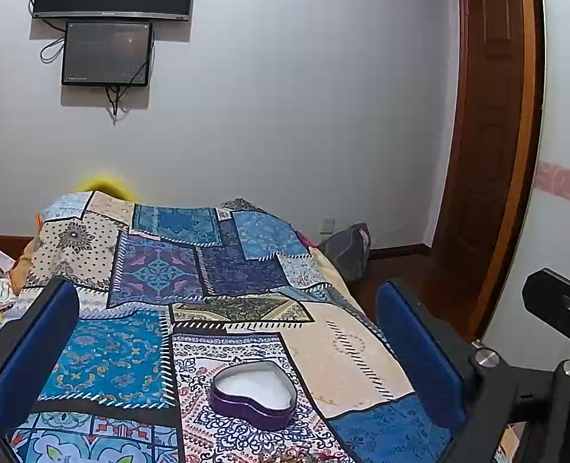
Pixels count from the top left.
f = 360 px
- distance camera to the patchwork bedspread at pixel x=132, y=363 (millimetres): 451
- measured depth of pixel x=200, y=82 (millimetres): 1529
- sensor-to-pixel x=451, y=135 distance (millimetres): 2154
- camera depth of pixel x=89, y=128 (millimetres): 1407
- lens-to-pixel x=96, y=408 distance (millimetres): 333
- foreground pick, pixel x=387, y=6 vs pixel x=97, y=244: pixel x=97, y=244
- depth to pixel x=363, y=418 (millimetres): 395
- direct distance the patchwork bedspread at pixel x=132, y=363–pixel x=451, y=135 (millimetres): 2309
